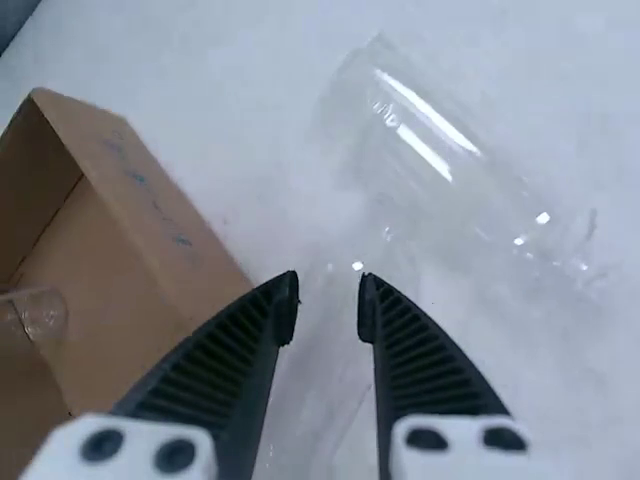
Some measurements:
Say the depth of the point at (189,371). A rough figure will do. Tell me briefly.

It's about 9 centimeters away.

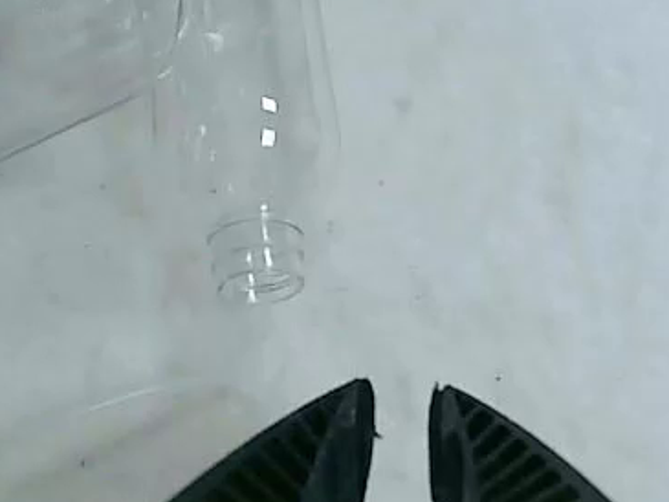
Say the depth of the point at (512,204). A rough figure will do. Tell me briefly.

It's about 21 centimeters away.

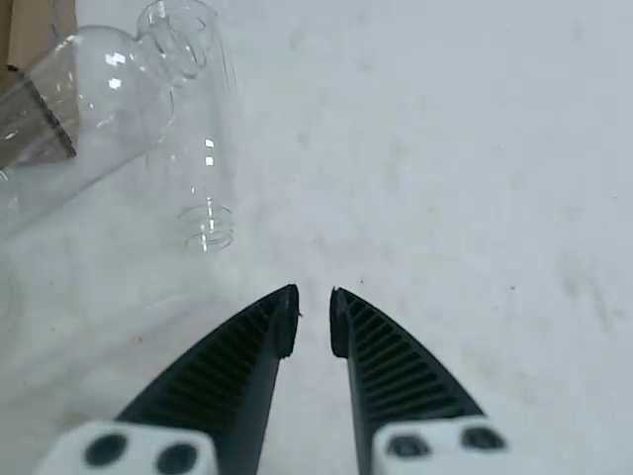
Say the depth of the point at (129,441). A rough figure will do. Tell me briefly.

It's about 7 centimeters away.

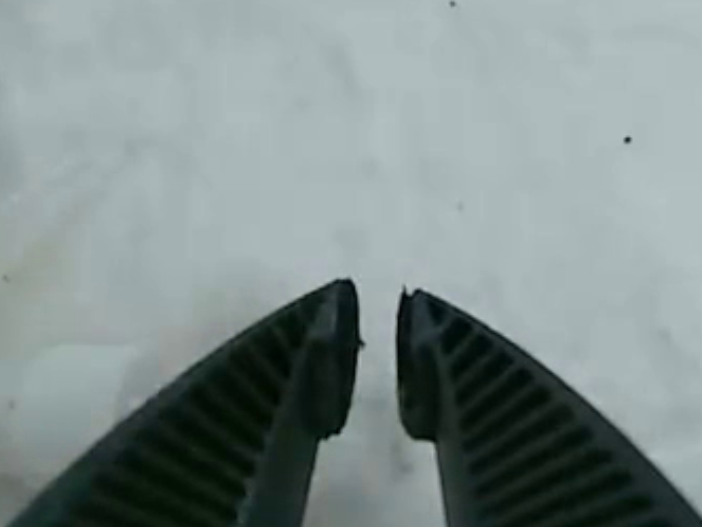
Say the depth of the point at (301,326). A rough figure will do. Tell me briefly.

It's about 13 centimeters away.

